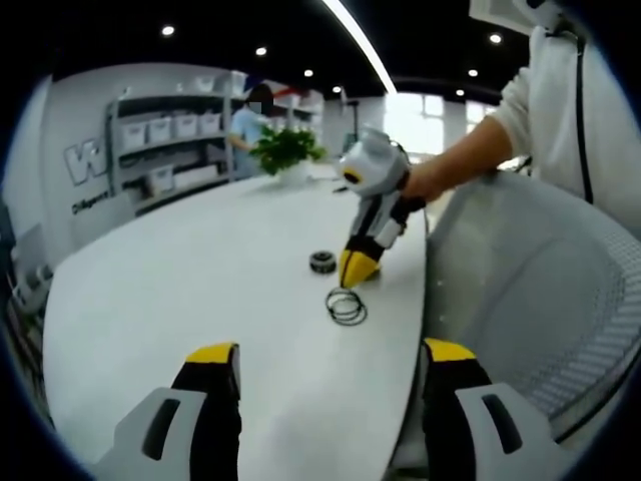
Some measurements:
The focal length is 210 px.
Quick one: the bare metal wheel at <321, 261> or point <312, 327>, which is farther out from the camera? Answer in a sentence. Of point <312, 327> and the bare metal wheel at <321, 261>, the more distant from the viewpoint is the bare metal wheel at <321, 261>.
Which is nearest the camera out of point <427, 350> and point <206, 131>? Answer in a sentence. Comparing point <427, 350> with point <206, 131>, the nearer to the camera is point <427, 350>.
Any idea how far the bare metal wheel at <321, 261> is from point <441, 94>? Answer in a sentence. Measured in 3D, the distance from the bare metal wheel at <321, 261> to point <441, 94> is 591.9 cm.
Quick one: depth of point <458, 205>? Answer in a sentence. From the viewpoint of this photo, point <458, 205> is 37.0 cm away.
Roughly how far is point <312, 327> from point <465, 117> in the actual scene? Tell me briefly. distance from point <312, 327> to point <465, 117> is roughly 593.0 cm
